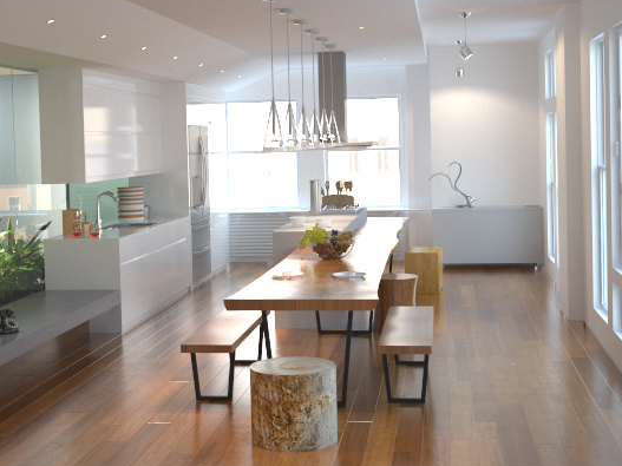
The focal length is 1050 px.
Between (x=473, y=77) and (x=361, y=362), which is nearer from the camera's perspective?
(x=361, y=362)

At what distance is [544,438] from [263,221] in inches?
337

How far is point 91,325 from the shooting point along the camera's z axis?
29.5 feet

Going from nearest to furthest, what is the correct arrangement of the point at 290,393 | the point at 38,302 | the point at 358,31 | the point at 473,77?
the point at 290,393 < the point at 38,302 < the point at 358,31 < the point at 473,77

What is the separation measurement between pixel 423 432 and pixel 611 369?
2008mm

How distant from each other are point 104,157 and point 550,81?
17.4 feet

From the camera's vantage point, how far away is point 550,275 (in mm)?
11833

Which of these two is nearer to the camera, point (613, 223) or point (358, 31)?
point (613, 223)

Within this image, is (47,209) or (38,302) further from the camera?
(47,209)

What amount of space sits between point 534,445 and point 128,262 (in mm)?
4626

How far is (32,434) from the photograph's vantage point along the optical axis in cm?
588

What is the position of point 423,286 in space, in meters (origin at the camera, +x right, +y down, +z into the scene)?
(1.14, 0.54, 10.73)

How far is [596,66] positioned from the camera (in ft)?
27.2

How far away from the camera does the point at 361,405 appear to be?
639cm

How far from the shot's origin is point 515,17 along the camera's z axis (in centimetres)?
977

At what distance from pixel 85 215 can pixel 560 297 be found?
14.7 ft

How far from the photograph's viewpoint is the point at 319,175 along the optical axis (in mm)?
13744

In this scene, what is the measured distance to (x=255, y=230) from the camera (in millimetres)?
13918

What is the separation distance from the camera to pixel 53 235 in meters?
9.22

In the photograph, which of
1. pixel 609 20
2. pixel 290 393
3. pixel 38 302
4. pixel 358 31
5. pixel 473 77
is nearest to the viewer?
pixel 290 393

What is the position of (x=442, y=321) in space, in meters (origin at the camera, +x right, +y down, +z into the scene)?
(1.13, 0.76, 9.17)

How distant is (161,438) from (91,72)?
14.0 feet

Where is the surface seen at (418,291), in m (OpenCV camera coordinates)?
(1.09, 0.60, 10.76)
